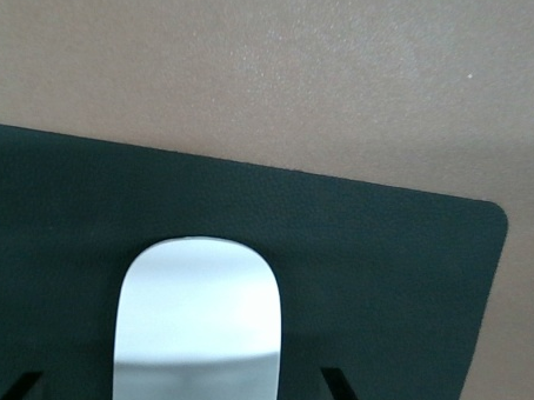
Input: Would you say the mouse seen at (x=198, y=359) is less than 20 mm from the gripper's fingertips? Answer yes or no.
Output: yes
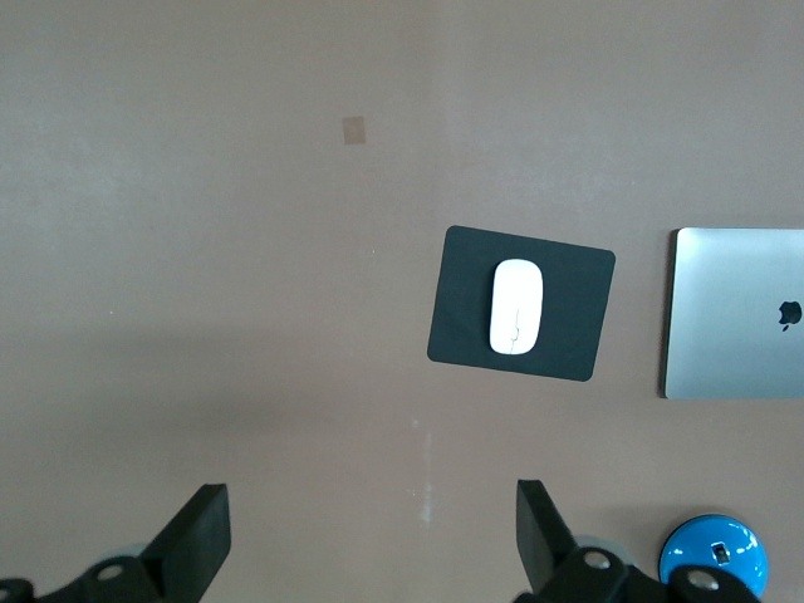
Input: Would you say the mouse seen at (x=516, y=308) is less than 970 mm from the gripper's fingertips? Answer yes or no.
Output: yes
